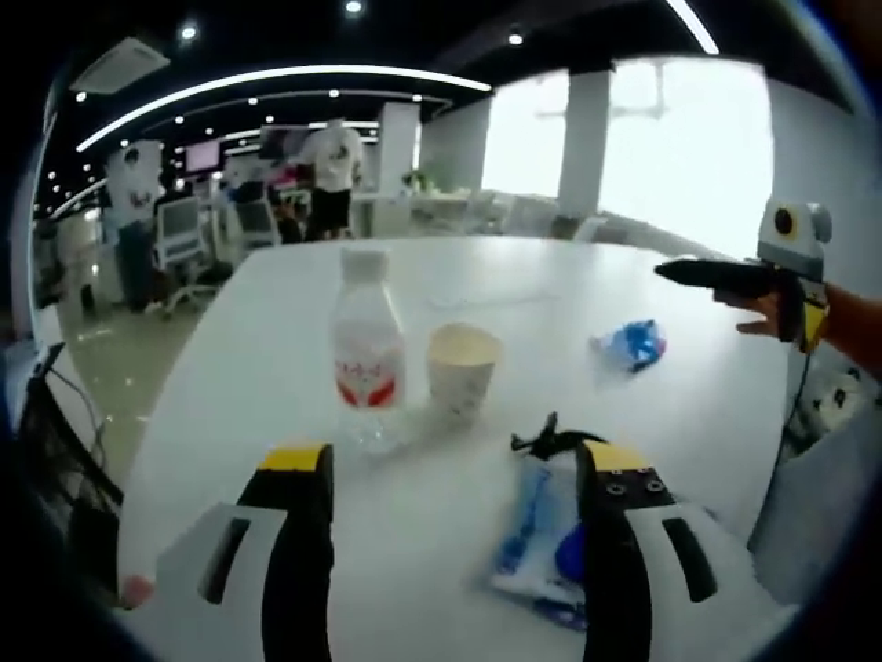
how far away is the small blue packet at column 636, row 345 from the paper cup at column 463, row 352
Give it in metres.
0.330 metres

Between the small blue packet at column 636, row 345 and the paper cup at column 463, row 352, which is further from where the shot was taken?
the small blue packet

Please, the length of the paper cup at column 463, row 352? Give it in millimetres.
99 millimetres

